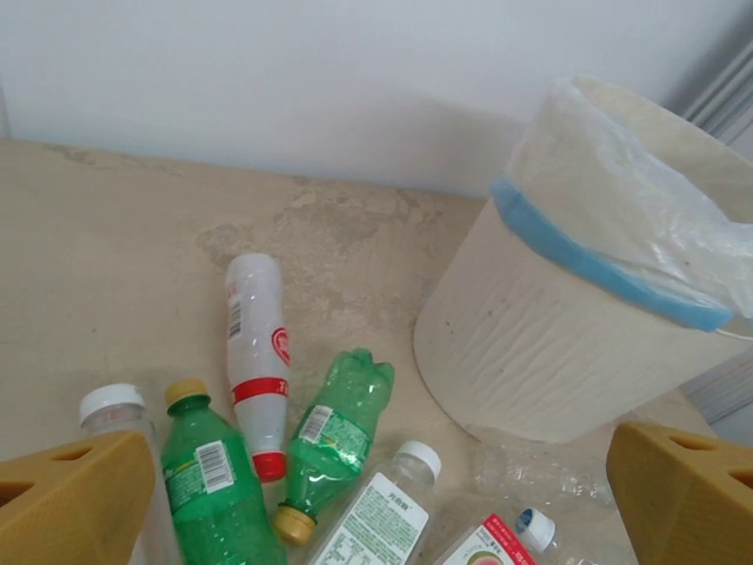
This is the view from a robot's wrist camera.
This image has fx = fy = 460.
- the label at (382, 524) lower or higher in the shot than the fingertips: lower
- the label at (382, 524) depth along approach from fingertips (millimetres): 155
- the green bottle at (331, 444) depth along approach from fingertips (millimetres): 192
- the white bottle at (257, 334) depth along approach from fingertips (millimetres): 263
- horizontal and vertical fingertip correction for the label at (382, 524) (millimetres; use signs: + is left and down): [-6, 239]
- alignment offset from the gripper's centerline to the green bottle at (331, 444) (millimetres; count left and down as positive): [34, 196]
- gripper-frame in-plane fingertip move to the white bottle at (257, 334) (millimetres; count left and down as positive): [101, 144]
